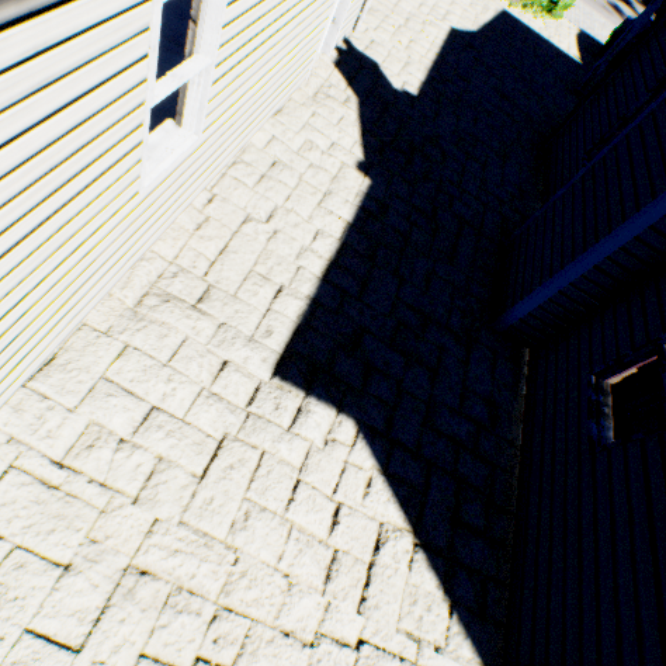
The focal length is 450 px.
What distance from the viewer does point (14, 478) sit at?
129 inches

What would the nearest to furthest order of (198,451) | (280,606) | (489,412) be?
(280,606), (198,451), (489,412)

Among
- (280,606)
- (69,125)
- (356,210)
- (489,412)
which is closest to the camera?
(69,125)

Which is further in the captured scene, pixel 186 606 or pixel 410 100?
pixel 410 100

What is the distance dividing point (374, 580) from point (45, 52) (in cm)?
430

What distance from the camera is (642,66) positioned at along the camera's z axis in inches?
309

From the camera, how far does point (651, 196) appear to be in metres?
4.67

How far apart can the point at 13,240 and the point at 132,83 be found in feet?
4.05

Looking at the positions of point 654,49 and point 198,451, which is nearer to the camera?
point 198,451

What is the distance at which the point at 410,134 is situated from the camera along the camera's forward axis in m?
8.09

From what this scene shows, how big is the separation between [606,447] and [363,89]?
7039 mm

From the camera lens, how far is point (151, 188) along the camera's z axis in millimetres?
3968

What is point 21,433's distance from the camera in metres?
3.43

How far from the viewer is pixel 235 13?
3.74 m

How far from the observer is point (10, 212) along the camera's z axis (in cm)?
240

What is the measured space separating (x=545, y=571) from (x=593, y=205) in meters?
4.22

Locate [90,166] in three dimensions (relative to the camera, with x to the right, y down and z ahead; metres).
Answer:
(-1.56, -1.07, 2.89)

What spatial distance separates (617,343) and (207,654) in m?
4.84

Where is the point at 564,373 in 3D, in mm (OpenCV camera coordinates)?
(2756, 482, 5417)

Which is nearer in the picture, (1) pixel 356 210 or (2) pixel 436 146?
(1) pixel 356 210

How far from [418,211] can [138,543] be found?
5747mm

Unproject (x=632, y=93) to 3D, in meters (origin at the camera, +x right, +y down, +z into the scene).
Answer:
(4.97, -3.97, 7.65)

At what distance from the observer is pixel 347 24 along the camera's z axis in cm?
848
